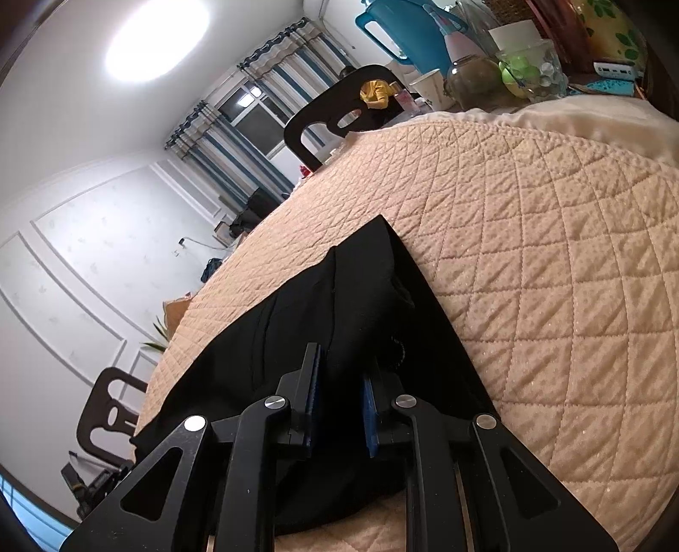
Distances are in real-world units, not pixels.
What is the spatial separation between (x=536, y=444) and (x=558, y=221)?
12.5 cm

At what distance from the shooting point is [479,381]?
101mm

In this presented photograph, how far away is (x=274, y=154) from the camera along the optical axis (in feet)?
13.048

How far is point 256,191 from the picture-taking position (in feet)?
13.116

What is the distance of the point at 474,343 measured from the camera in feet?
0.386

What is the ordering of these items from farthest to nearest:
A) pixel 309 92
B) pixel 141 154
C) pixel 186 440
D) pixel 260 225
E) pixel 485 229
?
pixel 309 92 → pixel 141 154 → pixel 260 225 → pixel 485 229 → pixel 186 440

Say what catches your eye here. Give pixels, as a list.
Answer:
- blue jug [402, 28]

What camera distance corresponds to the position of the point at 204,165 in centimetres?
383.4

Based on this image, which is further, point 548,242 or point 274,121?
point 274,121

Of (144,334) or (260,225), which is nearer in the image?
(260,225)

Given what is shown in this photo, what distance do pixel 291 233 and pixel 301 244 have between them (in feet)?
0.302

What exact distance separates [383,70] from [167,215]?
3.063m

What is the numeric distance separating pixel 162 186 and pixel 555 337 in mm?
3994

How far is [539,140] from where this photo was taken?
14.9 centimetres

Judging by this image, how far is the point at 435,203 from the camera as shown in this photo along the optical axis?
22.0cm

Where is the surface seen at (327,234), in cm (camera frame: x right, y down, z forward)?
(-1.5, -5.3, 33.8)

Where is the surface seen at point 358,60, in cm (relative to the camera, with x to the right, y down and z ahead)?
(31.1, -351.8, 322.9)

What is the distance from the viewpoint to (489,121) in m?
0.209
